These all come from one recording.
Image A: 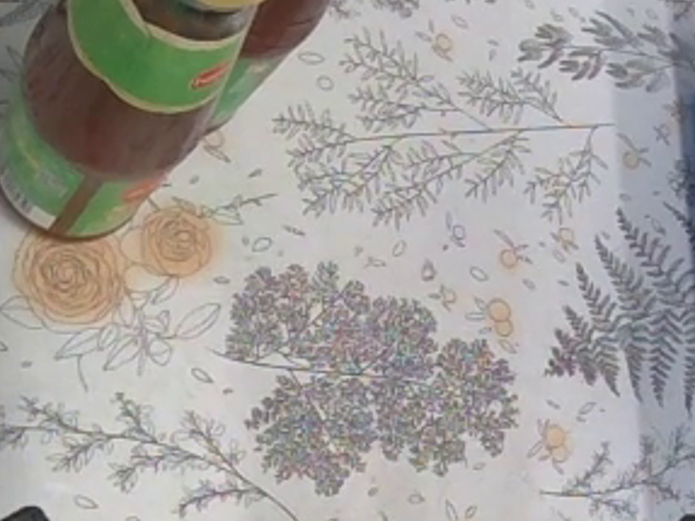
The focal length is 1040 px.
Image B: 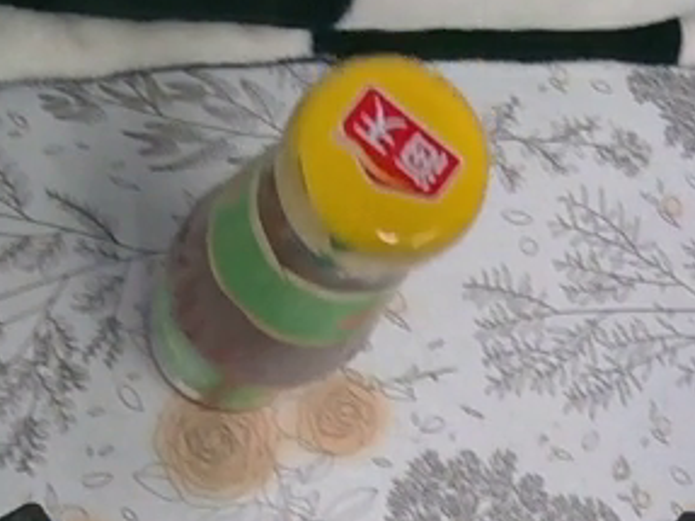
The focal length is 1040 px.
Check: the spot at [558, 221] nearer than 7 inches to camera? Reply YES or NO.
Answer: NO
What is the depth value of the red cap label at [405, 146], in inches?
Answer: 6.4 inches
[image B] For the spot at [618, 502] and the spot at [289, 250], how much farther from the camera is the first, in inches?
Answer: 7.1 inches
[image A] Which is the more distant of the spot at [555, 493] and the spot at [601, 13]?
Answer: The spot at [601, 13]
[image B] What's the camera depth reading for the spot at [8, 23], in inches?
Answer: 13.0 inches
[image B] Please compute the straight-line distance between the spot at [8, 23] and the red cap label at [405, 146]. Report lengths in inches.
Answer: 8.2 inches
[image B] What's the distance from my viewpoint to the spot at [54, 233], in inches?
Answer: 13.2 inches
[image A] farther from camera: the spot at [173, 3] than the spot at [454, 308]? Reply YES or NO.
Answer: NO
